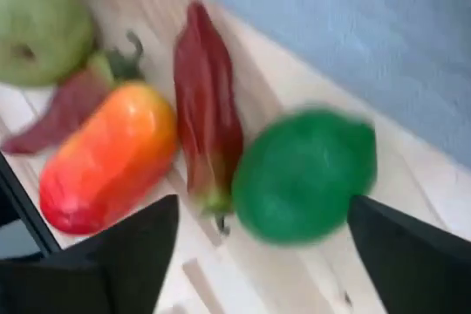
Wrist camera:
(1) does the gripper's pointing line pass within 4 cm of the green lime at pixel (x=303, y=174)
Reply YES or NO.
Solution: YES
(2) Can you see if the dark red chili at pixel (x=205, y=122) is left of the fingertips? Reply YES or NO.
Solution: YES
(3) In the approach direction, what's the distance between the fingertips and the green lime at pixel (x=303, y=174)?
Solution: around 2.0 cm
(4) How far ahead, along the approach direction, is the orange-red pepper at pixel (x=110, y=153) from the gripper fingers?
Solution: around 6.6 cm
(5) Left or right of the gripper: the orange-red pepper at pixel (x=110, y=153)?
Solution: left
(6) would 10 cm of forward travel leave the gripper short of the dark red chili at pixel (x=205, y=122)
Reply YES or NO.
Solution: NO
